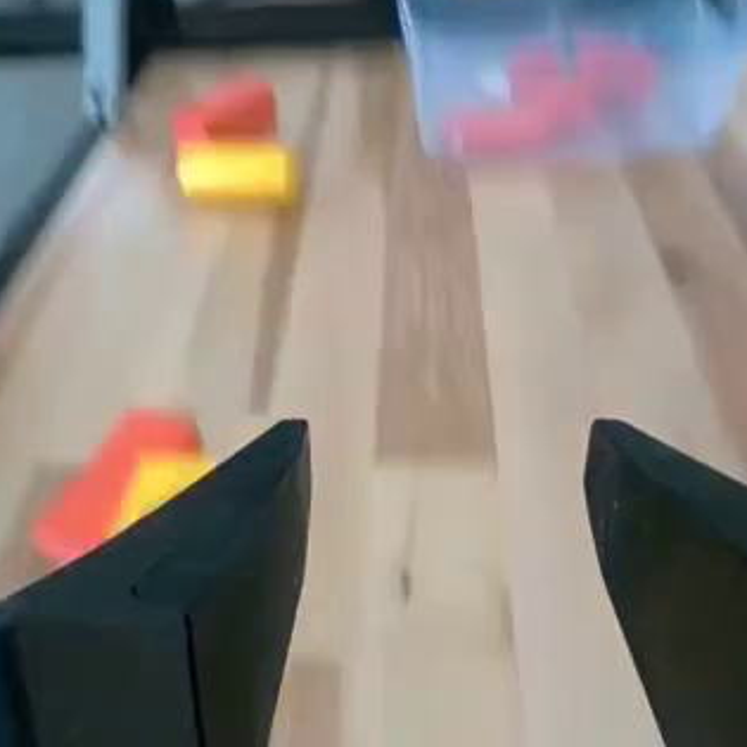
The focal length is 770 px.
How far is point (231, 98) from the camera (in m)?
0.464
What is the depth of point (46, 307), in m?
0.373
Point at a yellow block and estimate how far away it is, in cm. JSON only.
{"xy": [238, 174], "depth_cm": 41.3}
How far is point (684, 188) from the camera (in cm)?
41.8
